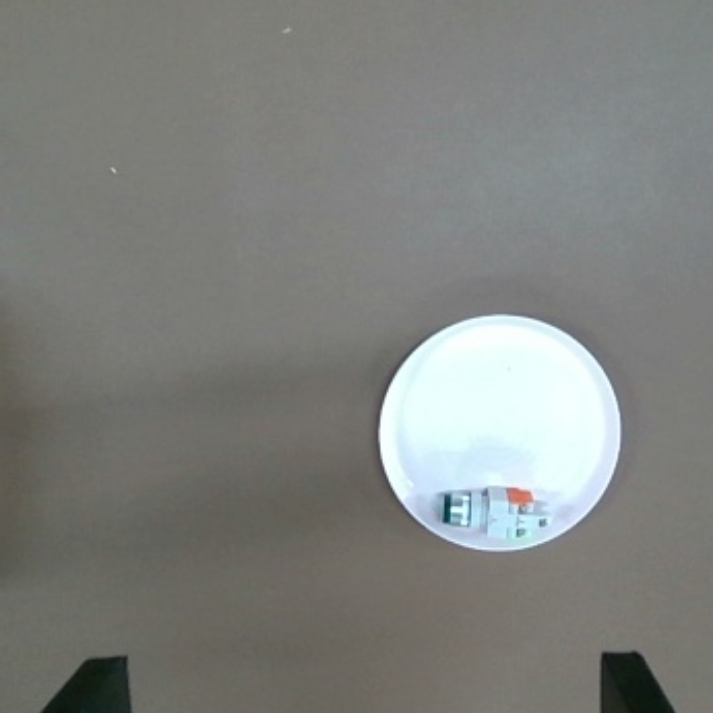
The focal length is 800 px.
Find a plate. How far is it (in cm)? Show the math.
Pixel: (499, 401)
Endpoints: (379, 434), (618, 434)
Size in pixels = 618 − 379 = 239 px
Physical size ≈ 18.5 cm
Depth = focal length × physical size ÷ size in pixels = 800 × 18.5 ÷ 239 = 61.9 cm
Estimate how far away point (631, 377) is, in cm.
62.3
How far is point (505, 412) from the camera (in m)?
0.626
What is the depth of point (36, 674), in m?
0.667
